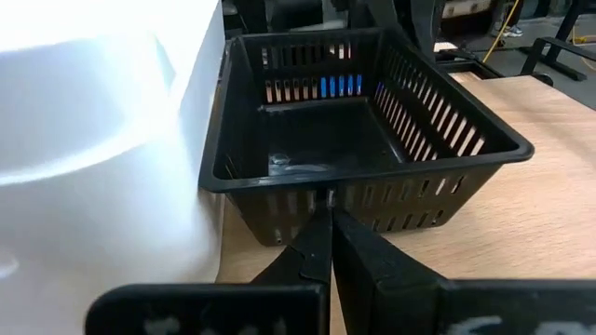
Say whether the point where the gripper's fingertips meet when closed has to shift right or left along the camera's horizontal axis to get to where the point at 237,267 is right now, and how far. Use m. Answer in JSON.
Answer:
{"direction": "left", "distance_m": 0.042}

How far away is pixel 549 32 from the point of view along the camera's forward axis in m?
3.408

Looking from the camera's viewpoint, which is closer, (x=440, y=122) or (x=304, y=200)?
(x=304, y=200)

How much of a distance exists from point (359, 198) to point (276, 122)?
0.465 ft

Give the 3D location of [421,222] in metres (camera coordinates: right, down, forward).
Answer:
(0.056, 0.026, 0.142)

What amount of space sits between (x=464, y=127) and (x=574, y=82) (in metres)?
3.502

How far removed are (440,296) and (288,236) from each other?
0.110 m

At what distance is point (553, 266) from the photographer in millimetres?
129

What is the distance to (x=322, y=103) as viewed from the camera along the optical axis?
0.854 ft

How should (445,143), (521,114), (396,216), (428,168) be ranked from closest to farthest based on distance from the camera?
(428,168) → (396,216) → (445,143) → (521,114)

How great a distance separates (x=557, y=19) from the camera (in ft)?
12.177

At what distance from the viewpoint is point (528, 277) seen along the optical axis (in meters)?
0.128

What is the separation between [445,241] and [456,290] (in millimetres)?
120

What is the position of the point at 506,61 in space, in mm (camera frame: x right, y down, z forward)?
(2027, -1060, 3001)

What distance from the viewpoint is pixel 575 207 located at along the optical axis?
6.12 inches

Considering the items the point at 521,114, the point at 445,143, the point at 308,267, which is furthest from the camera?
the point at 521,114

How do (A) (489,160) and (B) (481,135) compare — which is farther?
(B) (481,135)

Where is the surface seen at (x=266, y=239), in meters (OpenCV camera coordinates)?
(-0.017, 0.034, 0.142)

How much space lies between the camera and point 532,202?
159mm

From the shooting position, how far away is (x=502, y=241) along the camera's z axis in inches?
5.51

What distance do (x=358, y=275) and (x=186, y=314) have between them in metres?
0.044

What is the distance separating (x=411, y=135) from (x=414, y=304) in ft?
0.561

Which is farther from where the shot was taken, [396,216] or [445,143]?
[445,143]

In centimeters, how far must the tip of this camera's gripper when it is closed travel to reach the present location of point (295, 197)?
1.7

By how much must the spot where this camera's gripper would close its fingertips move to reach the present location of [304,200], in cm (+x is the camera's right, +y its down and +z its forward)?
(-1.0, -0.6, 1.1)

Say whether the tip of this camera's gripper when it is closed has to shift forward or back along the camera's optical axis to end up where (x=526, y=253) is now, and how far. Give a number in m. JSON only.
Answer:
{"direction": "forward", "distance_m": 0.025}

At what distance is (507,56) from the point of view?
3.100 meters
